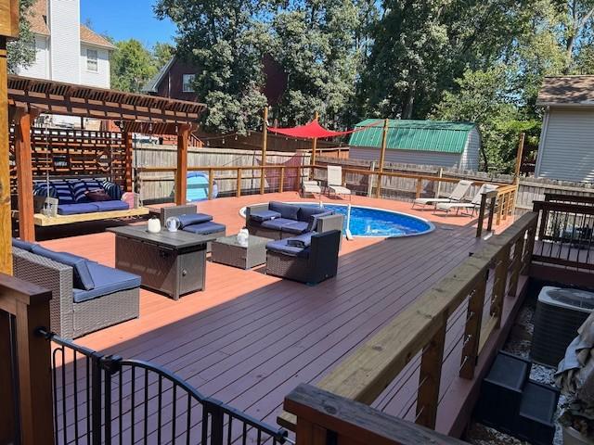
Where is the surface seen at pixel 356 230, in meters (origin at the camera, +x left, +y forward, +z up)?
(-1.33, 9.91, -0.17)

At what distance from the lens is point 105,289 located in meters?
3.52

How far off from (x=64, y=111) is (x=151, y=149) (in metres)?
4.37

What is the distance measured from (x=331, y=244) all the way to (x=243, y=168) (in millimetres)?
6432

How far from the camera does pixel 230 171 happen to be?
12688 millimetres

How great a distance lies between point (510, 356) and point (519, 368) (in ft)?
0.58

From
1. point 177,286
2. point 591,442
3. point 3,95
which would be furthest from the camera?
point 177,286

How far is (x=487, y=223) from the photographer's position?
362 inches

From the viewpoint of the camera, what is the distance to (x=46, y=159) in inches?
301

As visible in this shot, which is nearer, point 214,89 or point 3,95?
point 3,95

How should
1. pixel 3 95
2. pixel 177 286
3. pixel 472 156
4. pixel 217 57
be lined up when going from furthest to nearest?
pixel 217 57 > pixel 472 156 > pixel 177 286 > pixel 3 95

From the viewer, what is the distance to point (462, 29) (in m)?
20.6

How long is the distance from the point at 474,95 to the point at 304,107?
7.45 m

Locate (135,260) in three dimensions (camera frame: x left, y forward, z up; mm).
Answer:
(1670, 4641, -390)

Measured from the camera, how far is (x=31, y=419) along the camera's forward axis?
69.5 inches

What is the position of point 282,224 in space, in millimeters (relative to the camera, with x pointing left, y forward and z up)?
(215, 6695, -35)

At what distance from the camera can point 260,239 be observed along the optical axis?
19.5ft

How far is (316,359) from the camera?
10.8 ft

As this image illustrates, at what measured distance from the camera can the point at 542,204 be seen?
587 centimetres

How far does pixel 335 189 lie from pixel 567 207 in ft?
22.8

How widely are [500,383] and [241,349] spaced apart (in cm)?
185

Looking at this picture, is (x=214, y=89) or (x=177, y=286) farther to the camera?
(x=214, y=89)
